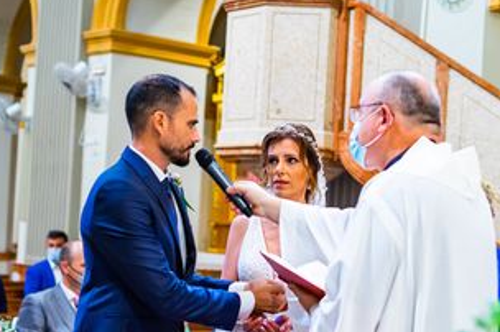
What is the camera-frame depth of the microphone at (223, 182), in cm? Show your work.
Edge pixels: (197, 149), (252, 215)
Physical size across the view ≈ 25.6 cm
Apparent size = √((252 - 197)² + (215 - 149)²) = 86 px
Focal length ≈ 1090 px
Depth = focal length × physical size / apparent size = 1090 × 25.6 / 86 = 324.5 cm
